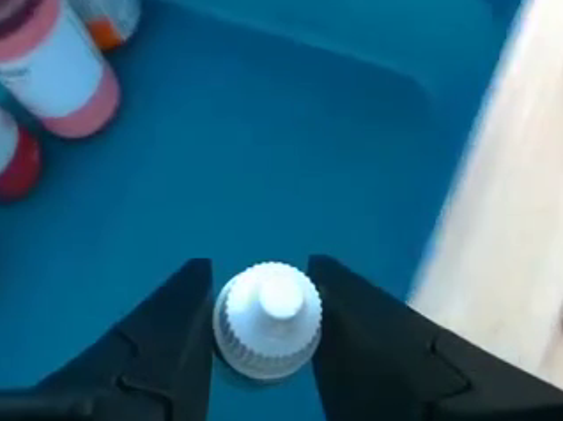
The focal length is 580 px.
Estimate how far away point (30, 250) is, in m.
0.220
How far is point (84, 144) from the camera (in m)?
0.230
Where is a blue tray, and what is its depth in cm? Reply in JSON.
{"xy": [305, 66], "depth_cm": 22.1}
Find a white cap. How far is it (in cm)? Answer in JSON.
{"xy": [269, 306], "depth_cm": 8.4}
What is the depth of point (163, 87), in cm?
23.1
